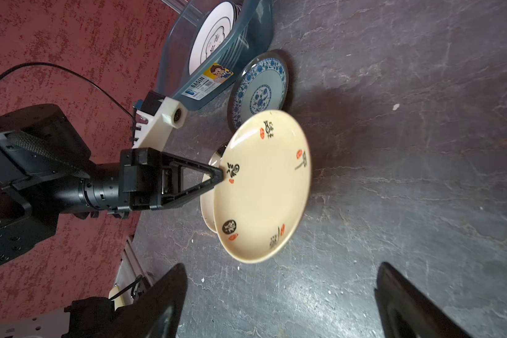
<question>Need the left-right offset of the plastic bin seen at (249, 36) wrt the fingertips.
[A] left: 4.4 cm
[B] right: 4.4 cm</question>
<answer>A</answer>
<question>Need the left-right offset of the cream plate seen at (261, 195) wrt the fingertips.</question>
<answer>Left: 1.6 cm.</answer>
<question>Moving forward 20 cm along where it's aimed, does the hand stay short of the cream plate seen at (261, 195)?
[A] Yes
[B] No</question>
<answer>B</answer>
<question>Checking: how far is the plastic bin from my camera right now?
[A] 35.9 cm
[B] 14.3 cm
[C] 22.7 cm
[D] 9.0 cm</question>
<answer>A</answer>
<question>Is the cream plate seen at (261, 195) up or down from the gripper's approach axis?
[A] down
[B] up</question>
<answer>A</answer>
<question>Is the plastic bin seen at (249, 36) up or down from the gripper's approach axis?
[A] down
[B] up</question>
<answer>B</answer>
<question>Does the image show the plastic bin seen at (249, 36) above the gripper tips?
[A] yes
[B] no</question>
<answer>A</answer>
